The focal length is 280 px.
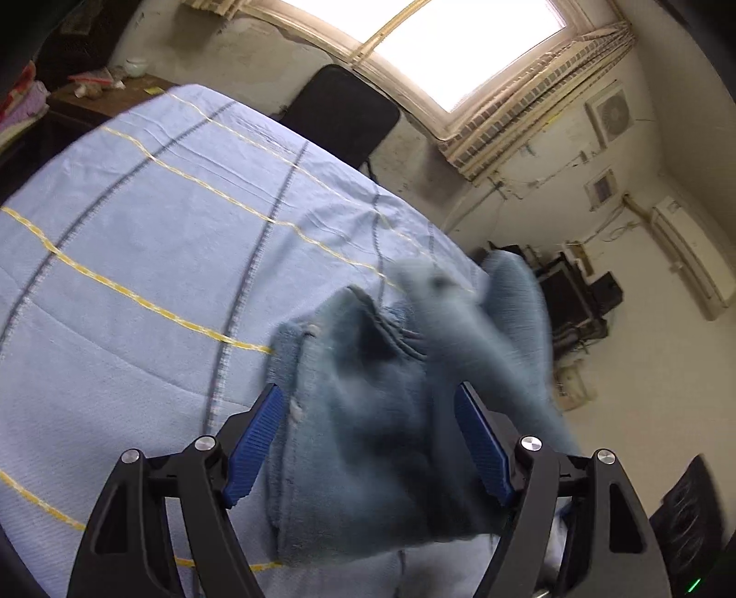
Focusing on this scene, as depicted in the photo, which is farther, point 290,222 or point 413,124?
point 413,124

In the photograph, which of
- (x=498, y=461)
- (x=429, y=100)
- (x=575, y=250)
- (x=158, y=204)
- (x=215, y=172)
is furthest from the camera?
(x=575, y=250)

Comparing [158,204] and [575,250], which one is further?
[575,250]

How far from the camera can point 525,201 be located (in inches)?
55.60

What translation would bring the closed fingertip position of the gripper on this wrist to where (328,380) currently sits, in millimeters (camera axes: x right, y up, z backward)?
(-29, -12, -61)

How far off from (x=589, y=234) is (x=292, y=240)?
214.0 cm

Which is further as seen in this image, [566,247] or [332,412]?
[566,247]

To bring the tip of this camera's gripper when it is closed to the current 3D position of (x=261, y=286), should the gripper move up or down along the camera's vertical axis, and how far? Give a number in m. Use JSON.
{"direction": "up", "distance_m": 0.059}

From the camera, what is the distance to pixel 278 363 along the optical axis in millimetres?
204

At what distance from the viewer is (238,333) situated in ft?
0.673

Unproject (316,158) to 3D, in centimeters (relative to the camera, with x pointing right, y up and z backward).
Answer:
(-9.6, 28.0, -45.0)

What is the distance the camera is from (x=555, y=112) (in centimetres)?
84.4

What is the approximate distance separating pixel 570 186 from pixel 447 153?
934 mm

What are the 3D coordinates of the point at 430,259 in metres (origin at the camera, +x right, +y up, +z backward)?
(0.124, 0.109, -0.560)

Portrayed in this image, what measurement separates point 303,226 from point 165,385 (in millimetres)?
247

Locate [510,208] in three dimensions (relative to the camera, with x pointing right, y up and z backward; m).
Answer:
(0.841, 0.622, -1.454)

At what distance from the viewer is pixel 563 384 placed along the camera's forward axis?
127.6cm

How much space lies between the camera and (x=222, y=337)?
194 millimetres

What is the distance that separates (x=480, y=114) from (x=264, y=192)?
1.147 m

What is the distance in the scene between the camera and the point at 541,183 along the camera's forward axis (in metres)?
1.313

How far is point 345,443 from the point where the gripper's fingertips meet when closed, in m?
0.070

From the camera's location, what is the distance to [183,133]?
0.259 metres

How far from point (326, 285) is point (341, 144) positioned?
105.2 cm

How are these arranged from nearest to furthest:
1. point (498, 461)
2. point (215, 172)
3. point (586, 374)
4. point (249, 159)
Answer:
point (498, 461) < point (215, 172) < point (249, 159) < point (586, 374)

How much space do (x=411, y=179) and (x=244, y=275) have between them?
1.292m

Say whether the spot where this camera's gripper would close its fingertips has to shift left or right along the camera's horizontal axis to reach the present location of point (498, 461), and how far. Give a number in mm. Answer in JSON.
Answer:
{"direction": "right", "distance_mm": 38}

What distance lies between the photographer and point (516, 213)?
147.6 centimetres
